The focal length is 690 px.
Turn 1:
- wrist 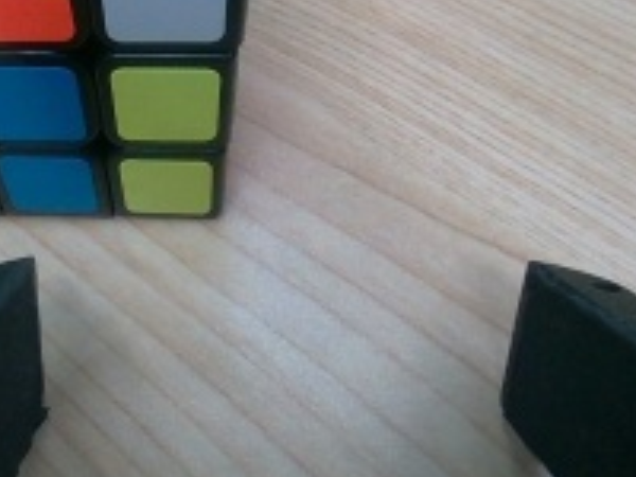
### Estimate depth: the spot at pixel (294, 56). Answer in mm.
142

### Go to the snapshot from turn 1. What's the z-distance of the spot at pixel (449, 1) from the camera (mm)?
155

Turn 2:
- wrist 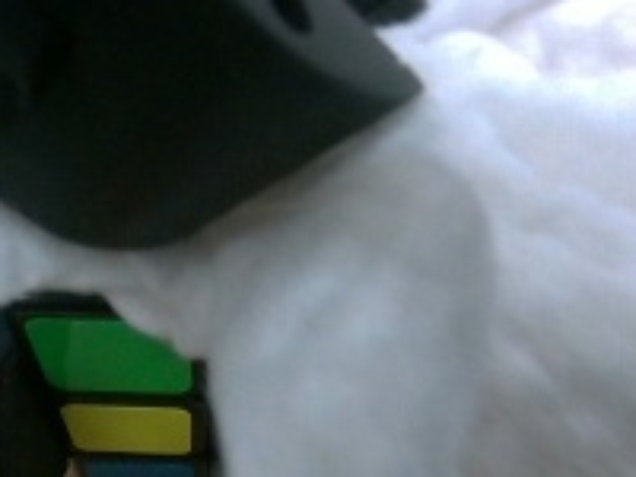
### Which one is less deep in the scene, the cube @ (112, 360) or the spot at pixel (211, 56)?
spot at pixel (211, 56)

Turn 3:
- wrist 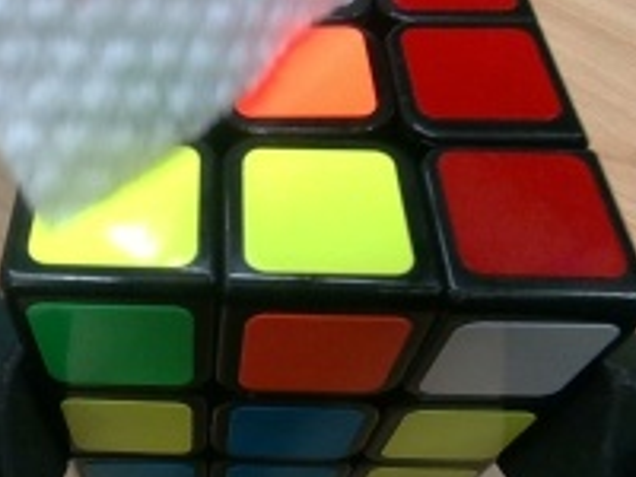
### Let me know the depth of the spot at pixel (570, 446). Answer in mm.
73

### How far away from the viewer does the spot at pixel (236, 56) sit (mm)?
62

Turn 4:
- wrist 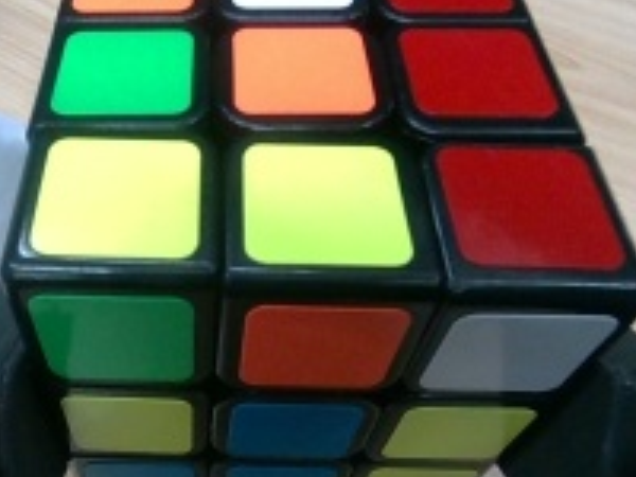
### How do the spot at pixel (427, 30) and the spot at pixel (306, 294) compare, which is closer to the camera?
spot at pixel (306, 294)

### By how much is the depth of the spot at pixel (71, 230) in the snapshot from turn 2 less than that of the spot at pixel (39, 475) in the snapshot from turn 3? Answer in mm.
24

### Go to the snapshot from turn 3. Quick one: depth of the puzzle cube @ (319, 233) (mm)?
56

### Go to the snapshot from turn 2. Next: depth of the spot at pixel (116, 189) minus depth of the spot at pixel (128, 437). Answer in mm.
-38

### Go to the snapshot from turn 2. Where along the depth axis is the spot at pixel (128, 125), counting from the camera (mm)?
36

